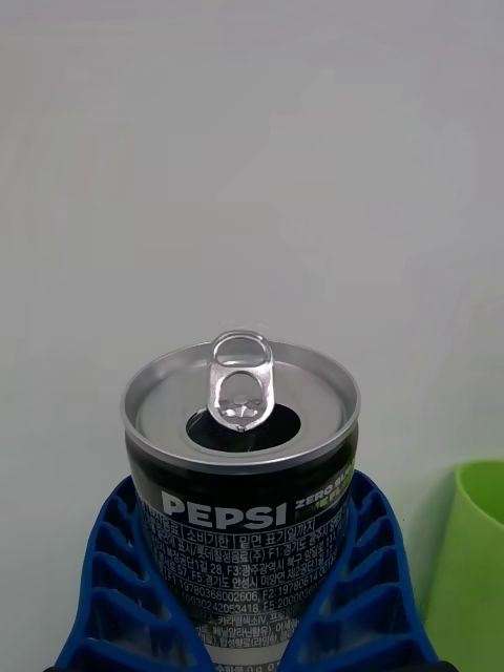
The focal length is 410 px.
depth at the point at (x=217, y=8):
10.7 inches.
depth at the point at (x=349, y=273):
13.3 inches.
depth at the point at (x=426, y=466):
16.6 inches.
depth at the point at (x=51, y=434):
11.9 inches.
